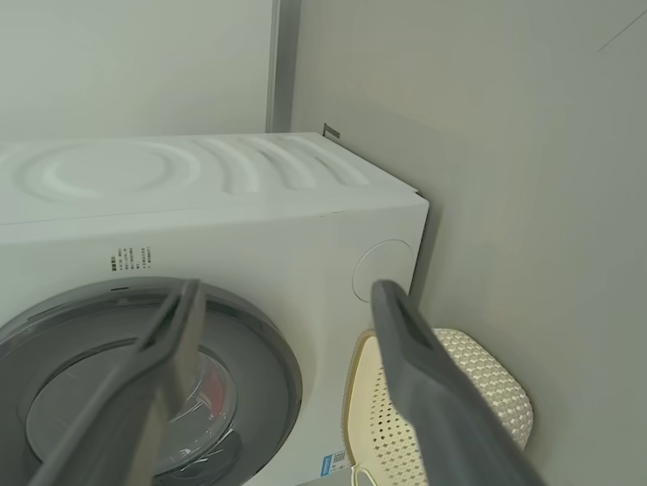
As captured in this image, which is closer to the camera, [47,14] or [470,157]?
[470,157]

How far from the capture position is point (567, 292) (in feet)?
1.576

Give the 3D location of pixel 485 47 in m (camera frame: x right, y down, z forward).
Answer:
(0.195, -0.237, 0.577)

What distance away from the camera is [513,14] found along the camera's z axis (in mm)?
537

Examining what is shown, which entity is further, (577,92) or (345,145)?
(345,145)

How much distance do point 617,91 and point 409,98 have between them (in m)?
0.323

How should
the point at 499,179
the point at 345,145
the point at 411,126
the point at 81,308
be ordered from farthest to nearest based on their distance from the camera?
1. the point at 345,145
2. the point at 411,126
3. the point at 499,179
4. the point at 81,308

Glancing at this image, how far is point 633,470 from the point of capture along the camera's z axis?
16.36 inches

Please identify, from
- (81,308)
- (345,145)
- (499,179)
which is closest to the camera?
(81,308)

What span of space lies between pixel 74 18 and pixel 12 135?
26.8 cm

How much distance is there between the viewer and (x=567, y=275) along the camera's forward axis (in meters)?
0.481

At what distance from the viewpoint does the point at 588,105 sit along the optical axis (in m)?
0.461

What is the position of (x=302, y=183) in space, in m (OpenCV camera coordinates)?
(-0.033, -0.091, 0.679)

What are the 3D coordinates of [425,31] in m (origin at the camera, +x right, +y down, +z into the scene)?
(0.145, -0.303, 0.676)

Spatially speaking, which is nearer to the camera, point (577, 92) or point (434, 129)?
point (577, 92)

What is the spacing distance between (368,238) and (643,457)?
0.371 meters

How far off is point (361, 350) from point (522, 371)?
201 millimetres

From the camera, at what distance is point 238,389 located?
1.975ft

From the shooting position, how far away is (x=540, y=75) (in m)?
0.508

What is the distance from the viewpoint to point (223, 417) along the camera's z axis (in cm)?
64.0

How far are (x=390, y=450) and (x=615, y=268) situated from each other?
431 millimetres

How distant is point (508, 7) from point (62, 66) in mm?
801

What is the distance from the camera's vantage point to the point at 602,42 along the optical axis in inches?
17.59
